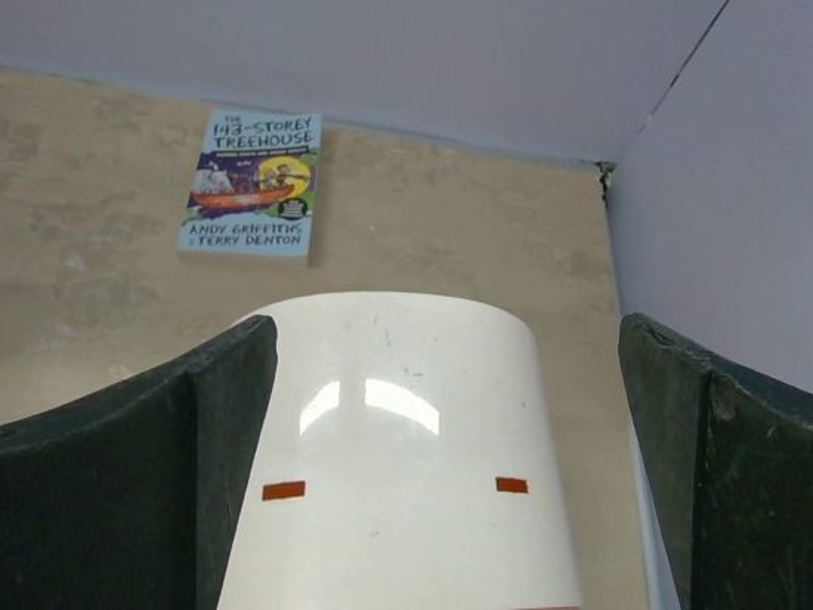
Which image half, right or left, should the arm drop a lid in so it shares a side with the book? Left
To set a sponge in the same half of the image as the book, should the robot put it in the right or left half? Left
